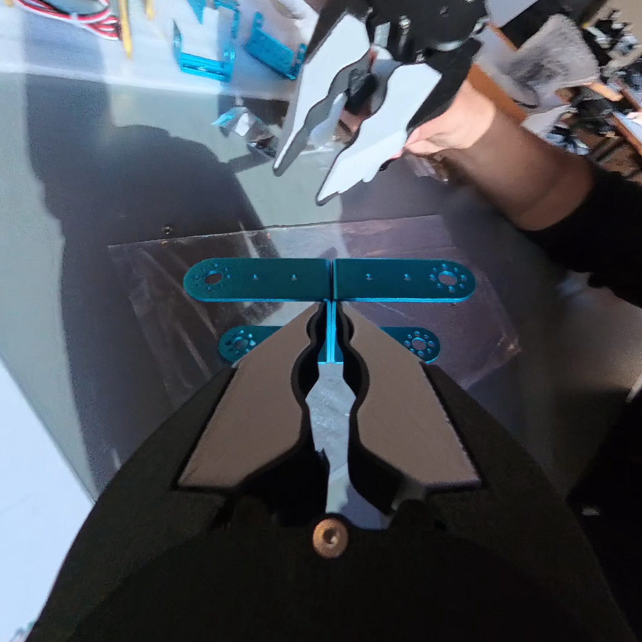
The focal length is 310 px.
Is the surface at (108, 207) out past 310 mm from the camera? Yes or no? No.
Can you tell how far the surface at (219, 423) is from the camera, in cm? 7.6 cm.
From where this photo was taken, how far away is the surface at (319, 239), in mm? 263 mm.
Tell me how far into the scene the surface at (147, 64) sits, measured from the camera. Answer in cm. 27.1 cm.
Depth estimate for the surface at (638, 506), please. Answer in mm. 208 mm.
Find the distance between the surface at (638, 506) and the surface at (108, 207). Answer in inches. 16.1 in.
